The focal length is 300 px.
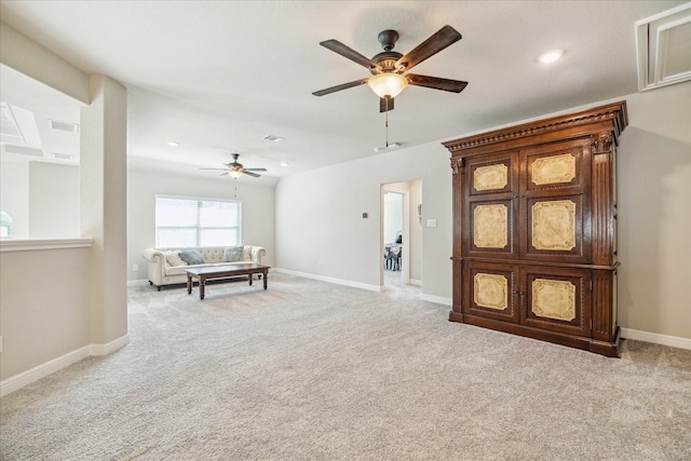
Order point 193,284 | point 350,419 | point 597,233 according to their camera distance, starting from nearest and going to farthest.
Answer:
1. point 350,419
2. point 597,233
3. point 193,284

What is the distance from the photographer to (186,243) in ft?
23.8

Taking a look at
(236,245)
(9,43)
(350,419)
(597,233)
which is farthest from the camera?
(236,245)

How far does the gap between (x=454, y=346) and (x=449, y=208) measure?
2333mm

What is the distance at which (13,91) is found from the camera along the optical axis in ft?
8.41

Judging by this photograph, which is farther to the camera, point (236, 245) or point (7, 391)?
point (236, 245)

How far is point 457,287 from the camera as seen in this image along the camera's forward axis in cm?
390

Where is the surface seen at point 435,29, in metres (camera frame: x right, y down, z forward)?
(0.67, -1.50, 2.21)

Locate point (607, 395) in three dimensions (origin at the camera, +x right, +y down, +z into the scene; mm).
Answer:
(1876, 1184, 2125)

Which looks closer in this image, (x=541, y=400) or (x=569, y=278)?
(x=541, y=400)

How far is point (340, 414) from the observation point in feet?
6.28

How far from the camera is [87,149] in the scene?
2.88 meters

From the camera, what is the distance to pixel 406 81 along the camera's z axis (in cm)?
229

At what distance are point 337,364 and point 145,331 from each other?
2.39 metres

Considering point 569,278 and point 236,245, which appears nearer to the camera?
point 569,278

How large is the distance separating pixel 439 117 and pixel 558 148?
143 centimetres

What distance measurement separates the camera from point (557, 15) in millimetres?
2053

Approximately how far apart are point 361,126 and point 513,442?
12.5 ft

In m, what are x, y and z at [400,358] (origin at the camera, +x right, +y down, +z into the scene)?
(0.51, 1.19, 2.75)

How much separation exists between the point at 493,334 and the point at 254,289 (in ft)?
14.1

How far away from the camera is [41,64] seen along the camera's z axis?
243cm

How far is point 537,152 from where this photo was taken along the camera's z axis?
3.26 m

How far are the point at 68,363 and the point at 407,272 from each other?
5.59 m
